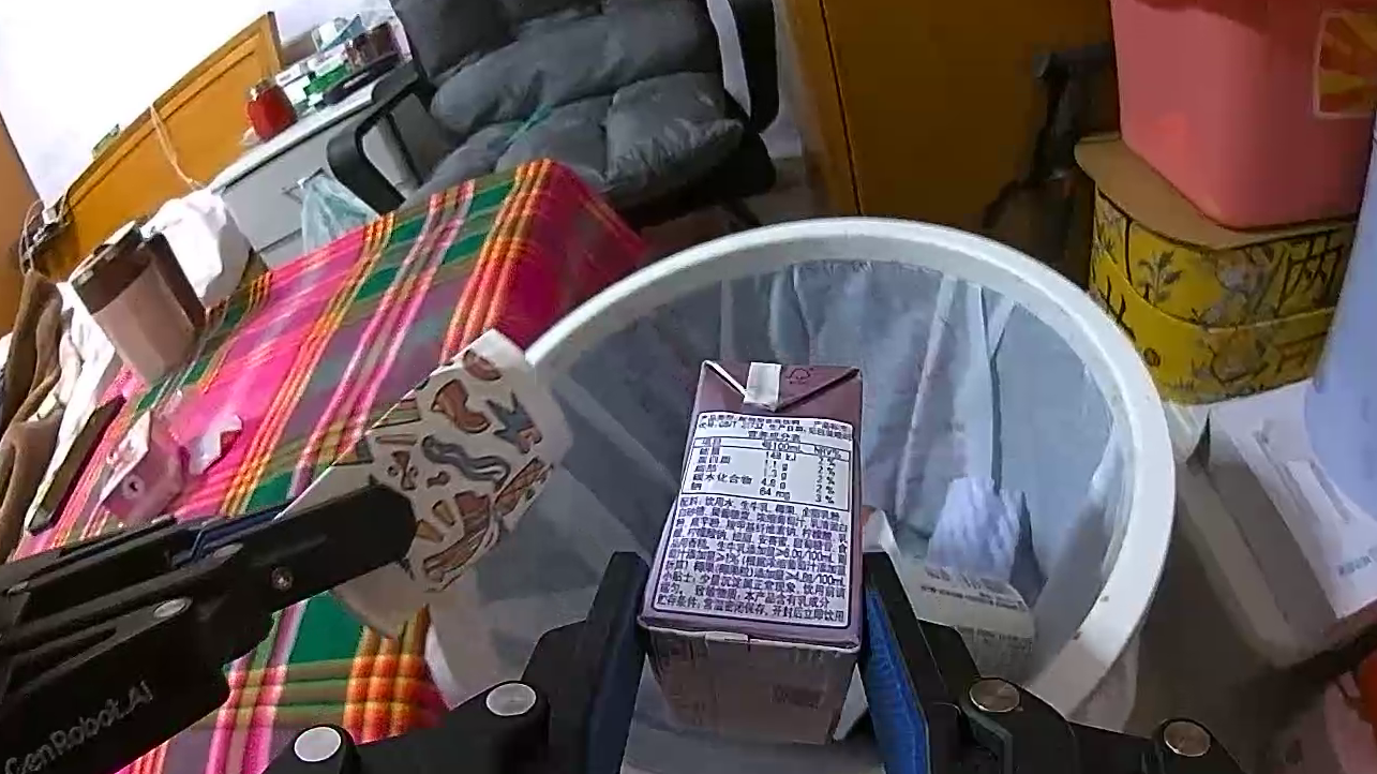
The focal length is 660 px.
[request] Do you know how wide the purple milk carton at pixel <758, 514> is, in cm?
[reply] about 3.5 centimeters
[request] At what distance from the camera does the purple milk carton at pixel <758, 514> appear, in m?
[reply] about 0.115 meters
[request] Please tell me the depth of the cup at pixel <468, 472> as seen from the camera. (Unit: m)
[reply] about 0.156 meters
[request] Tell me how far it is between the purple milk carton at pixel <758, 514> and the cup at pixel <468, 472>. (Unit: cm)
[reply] about 8.3 centimeters
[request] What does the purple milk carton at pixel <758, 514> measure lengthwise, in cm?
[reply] about 7.7 centimeters
